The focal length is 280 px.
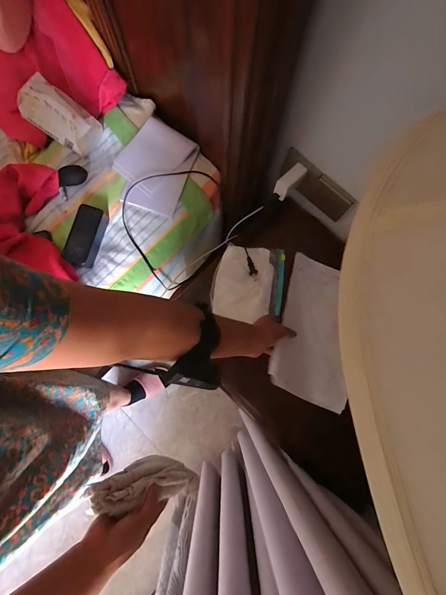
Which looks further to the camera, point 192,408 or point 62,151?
point 192,408

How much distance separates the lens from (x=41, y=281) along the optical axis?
0.220m

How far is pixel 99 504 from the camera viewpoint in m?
0.402

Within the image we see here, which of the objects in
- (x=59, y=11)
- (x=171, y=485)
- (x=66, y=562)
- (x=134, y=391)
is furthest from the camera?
(x=134, y=391)

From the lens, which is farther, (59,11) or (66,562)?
(59,11)

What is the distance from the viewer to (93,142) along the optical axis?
66.4 cm

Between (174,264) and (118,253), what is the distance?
173mm

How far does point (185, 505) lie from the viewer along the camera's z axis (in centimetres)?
85.1

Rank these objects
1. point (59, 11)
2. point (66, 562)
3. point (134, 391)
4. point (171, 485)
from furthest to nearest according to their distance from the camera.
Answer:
point (134, 391), point (59, 11), point (171, 485), point (66, 562)

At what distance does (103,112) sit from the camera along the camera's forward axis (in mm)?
694

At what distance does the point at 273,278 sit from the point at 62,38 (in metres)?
0.735

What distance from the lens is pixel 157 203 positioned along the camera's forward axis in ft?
2.140

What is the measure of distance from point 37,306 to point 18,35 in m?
0.811

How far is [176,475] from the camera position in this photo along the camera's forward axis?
1.557ft

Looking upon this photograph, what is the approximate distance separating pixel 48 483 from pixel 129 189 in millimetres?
586

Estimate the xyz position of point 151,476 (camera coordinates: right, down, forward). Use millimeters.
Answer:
(-120, 301, 463)

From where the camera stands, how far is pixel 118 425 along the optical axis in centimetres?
115.2

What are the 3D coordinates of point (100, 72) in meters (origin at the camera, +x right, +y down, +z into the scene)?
(-0.305, -0.559, 0.687)

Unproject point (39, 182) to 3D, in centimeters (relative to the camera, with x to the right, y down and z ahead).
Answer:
(-41.2, -25.7, 62.0)

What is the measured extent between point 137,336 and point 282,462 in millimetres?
474

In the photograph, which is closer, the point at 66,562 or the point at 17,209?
the point at 66,562

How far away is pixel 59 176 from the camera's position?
638mm

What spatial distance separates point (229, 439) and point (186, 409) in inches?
8.45
